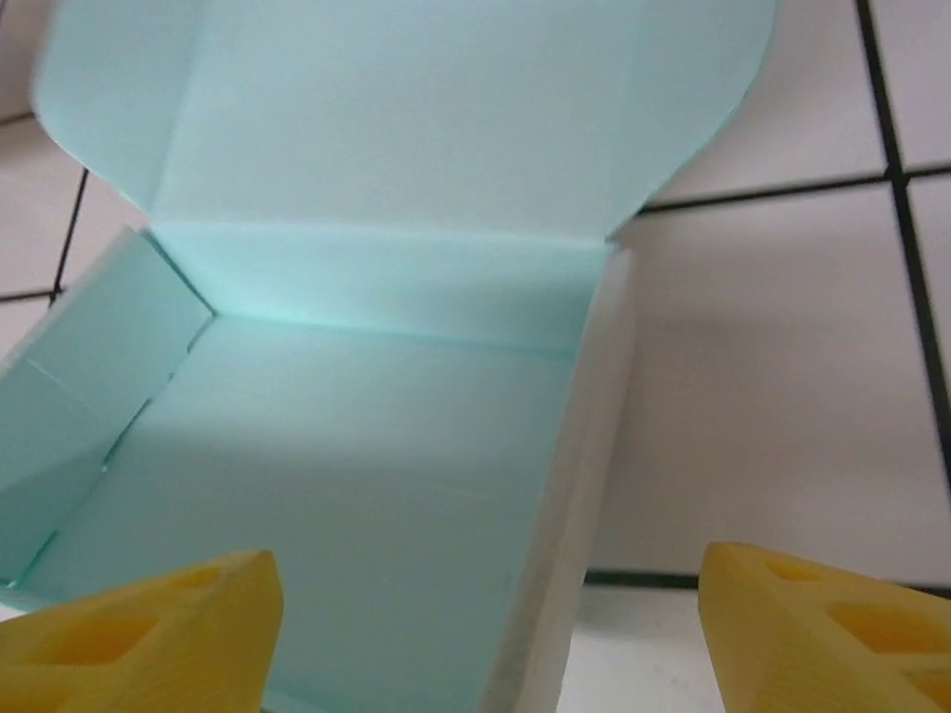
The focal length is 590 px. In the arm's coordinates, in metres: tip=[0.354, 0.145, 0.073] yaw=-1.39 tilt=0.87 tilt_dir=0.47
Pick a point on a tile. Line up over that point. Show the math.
Tile: pixel (777, 430)
Spot straight below the gripper: (565, 578)
Error right in the picture ≈ 0.054 m
Error up in the picture ≈ 0.033 m
Picture right, in the arm's axes = (cos(yaw), sin(yaw)) = (cos(-1.39), sin(-1.39)) = (0.180, -0.984)
Picture up, in the arm's axes = (-sin(yaw), cos(yaw)) = (0.984, 0.180)
Move = error right × picture right + error up × picture up = 0.054 × (0.180, -0.984) + 0.033 × (0.984, 0.180) = (0.042, -0.047) m
Target = tip + move = (0.354, 0.145) + (0.042, -0.047) = (0.396, 0.098) m
Length of the move = √(0.042² + (-0.047)²) = 0.063 m
Lined up before moving (within 0.02 m)? 0.063 ≥ 0.02, so no
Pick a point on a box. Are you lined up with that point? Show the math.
Box: pixel (351, 363)
Spot straight below the gripper: (565, 578)
Error right in the picture ≈ -0.062 m
Error up in the picture ≈ 0.064 m
Picture right, in the arm's axes = (cos(yaw), sin(yaw)) = (cos(-1.39), sin(-1.39)) = (0.180, -0.984)
Picture up, in the arm's axes = (-sin(yaw), cos(yaw)) = (0.984, 0.180)
Move = error right × picture right + error up × picture up = -0.062 × (0.180, -0.984) + 0.064 × (0.984, 0.180) = (0.052, 0.073) m
Target = tip + move = (0.354, 0.145) + (0.052, 0.073) = (0.406, 0.218) m
Length of the move = √(0.052² + 0.073²) = 0.090 m
Lined up (within 0.02 m)? 0.090 ≥ 0.02, so no
